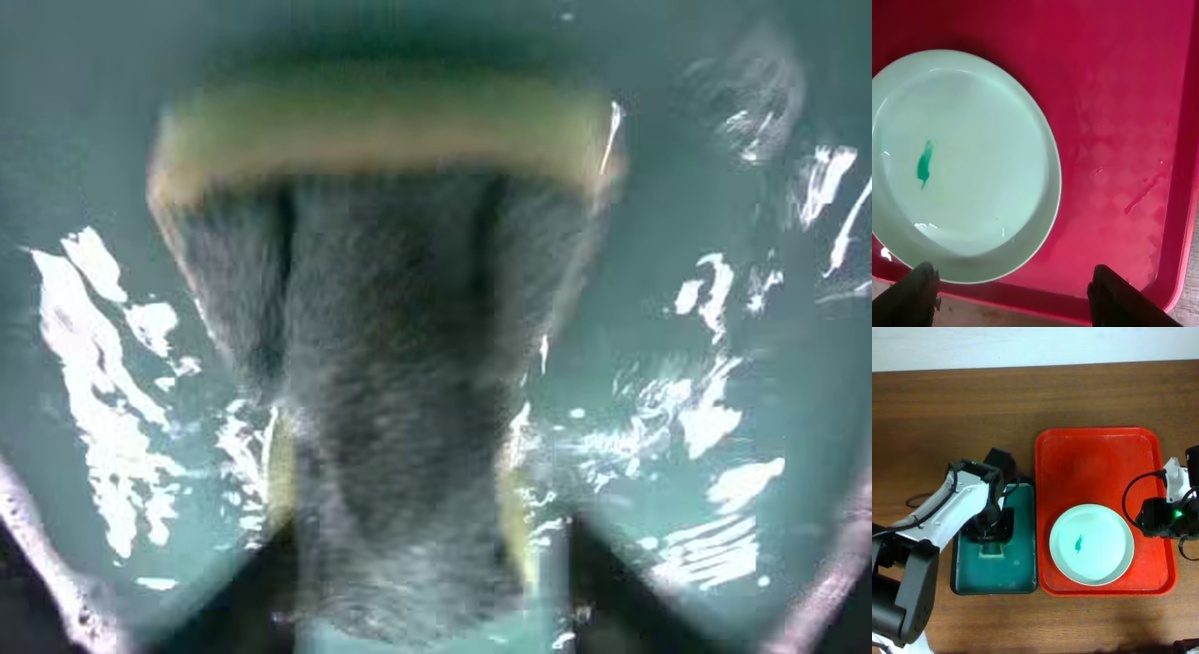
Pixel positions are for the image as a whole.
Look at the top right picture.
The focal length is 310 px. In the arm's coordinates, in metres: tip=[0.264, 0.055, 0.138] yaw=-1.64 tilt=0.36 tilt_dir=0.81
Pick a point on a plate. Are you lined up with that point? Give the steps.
Plate: pixel (953, 163)
Where the gripper would land: (1065, 176)
Offset right in the picture ≈ -0.093 m
Offset up in the picture ≈ 0.004 m
Picture right, in the arm's axes = (cos(yaw), sin(yaw)) = (cos(-1.64), sin(-1.64)) = (-0.069, -0.998)
Picture up, in the arm's axes = (-sin(yaw), cos(yaw)) = (0.998, -0.069)
Move = offset right * picture right + offset up * picture up = -0.093 * (-0.069, -0.998) + 0.004 * (0.998, -0.069) = (0.010, 0.093) m
New position = tip + move = (0.264, 0.055) + (0.010, 0.093) = (0.274, 0.148) m
Length of the move = sqrt(0.010^2 + 0.093^2) = 0.094 m
Lined up (within 0.02 m)? 0.094 >= 0.02, so no
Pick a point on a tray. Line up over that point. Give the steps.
Tray: pixel (1117, 112)
Where the gripper would land: (1065, 176)
Offset right in the picture ≈ 0.035 m
Offset up in the picture ≈ 0.049 m
Picture right, in the arm's axes = (cos(yaw), sin(yaw)) = (cos(-1.64), sin(-1.64)) = (-0.069, -0.998)
Picture up, in the arm's axes = (-sin(yaw), cos(yaw)) = (0.998, -0.069)
Move = offset right * picture right + offset up * picture up = 0.035 * (-0.069, -0.998) + 0.049 * (0.998, -0.069) = (0.046, -0.038) m
New position = tip + move = (0.264, 0.055) + (0.046, -0.038) = (0.310, 0.017) m
Length of the move = sqrt(0.046^2 + (-0.038)^2) = 0.060 m
Lined up to begin with (within 0.02 m)? 0.060 >= 0.02, so no
